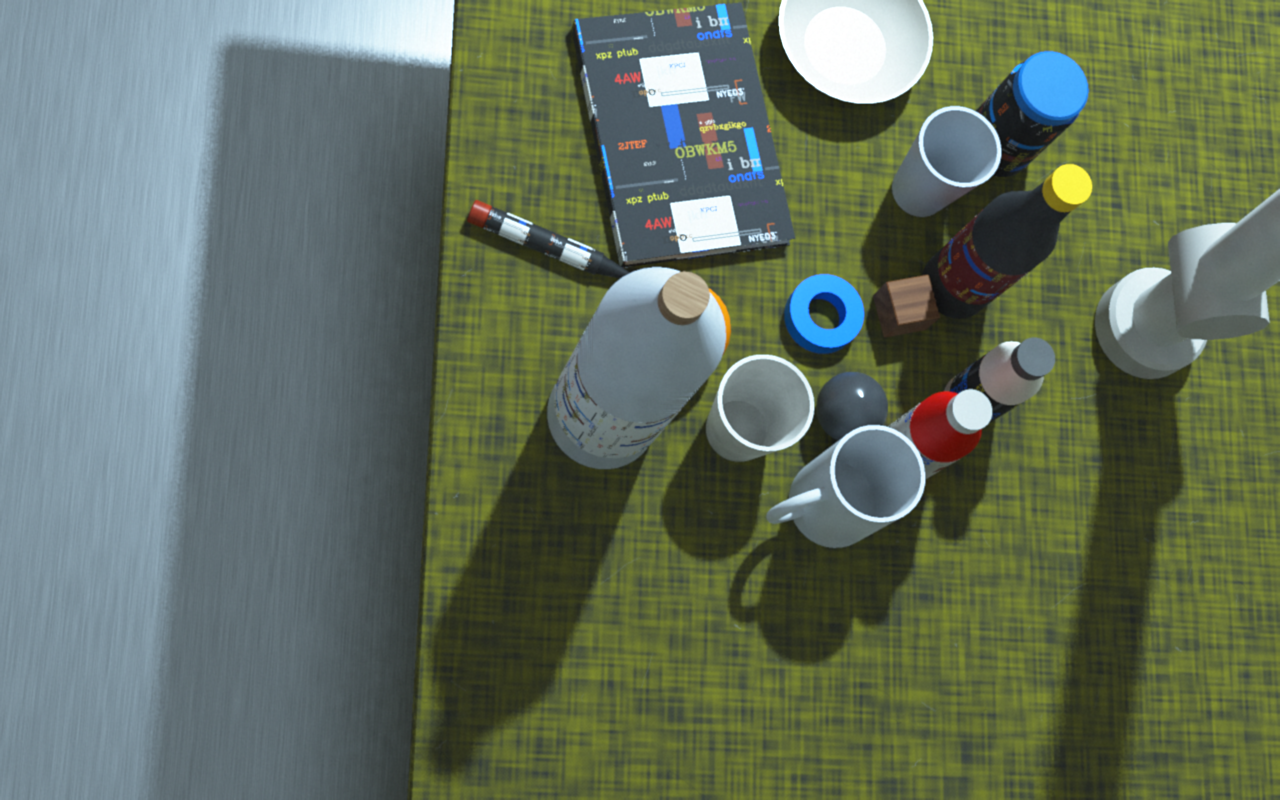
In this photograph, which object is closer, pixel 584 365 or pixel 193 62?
pixel 584 365

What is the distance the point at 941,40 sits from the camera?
1.52 meters

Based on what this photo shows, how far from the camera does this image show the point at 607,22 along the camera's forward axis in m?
1.45

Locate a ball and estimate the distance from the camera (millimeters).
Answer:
[850,404], 1362 millimeters

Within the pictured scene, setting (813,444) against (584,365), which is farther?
(813,444)

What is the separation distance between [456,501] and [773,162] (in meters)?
0.38

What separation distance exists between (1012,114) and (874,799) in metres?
0.55

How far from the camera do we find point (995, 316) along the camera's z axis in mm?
1465

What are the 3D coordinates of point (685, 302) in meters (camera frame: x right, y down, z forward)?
(0.028, -0.060, 1.082)

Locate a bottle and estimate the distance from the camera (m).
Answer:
(1004, 243), 1.315 m

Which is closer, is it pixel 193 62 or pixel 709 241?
pixel 709 241

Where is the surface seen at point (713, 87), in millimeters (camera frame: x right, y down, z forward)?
(61, -258, 1449)

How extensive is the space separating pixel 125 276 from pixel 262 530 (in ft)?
1.10

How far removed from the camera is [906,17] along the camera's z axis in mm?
1496

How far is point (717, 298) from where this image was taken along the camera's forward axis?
1.36m

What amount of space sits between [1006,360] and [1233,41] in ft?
1.51

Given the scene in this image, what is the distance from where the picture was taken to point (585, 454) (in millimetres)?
1336

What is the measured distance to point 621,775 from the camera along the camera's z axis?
131.3 centimetres

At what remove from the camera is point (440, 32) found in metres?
2.17
